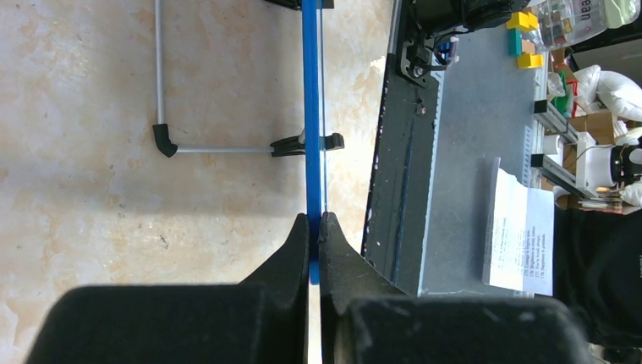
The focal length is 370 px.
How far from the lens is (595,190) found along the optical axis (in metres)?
1.000

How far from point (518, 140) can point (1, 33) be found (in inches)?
31.90

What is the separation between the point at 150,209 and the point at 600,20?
91.7 cm

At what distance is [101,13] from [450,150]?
0.480 metres

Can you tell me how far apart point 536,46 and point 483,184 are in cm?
38.1

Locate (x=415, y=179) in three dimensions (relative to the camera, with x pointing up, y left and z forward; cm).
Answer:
(0.3, -12.9, 49.9)

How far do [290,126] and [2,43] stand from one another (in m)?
0.218

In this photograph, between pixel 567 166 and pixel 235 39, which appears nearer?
pixel 235 39

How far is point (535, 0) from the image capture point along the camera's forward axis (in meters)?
0.397

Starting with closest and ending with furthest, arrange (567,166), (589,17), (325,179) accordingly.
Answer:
(325,179) → (589,17) → (567,166)

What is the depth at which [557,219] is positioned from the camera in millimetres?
991

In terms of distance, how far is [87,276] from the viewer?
24.2 centimetres

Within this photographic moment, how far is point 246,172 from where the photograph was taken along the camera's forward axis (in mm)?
325

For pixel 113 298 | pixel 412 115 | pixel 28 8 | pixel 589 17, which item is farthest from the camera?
pixel 589 17

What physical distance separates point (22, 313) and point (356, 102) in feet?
1.146

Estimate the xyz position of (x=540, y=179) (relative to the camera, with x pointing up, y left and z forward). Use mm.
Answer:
(5, -506, 841)

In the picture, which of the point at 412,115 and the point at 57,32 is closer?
the point at 57,32

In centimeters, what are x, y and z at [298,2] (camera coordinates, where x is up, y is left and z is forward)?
(17.7, 2.3, 35.6)

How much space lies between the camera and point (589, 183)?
0.995 metres

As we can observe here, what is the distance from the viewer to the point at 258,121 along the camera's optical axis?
0.333 m

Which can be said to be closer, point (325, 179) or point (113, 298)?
point (113, 298)

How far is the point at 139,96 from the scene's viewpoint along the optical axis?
0.264 meters

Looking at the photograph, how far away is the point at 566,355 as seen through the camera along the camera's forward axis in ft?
0.101
